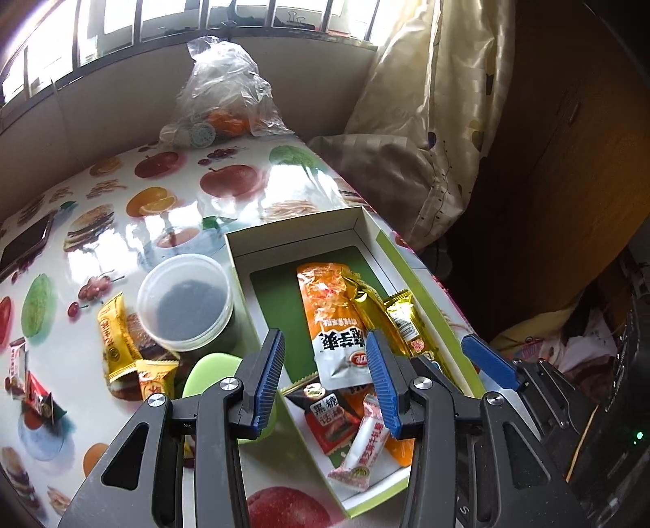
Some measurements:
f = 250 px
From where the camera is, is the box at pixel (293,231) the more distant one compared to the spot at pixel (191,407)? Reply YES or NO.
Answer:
YES.
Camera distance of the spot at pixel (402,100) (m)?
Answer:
0.521
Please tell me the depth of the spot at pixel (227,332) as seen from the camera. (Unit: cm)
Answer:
17.5
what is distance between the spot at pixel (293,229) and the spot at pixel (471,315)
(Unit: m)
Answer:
0.923
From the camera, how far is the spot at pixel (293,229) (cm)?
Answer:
24.2
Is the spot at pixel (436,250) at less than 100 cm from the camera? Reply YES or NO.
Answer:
YES.
